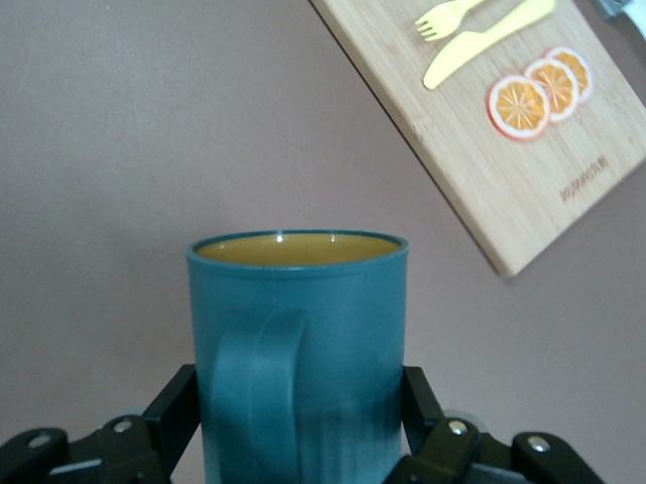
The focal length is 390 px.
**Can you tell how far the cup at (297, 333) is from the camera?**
It's about 10.0cm away.

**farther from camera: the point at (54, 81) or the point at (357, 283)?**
Farther: the point at (54, 81)

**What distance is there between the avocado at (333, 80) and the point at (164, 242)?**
No avocado in view, so I can't say.

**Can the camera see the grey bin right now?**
no

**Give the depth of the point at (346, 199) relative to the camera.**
Roughly 30.4cm from the viewpoint.

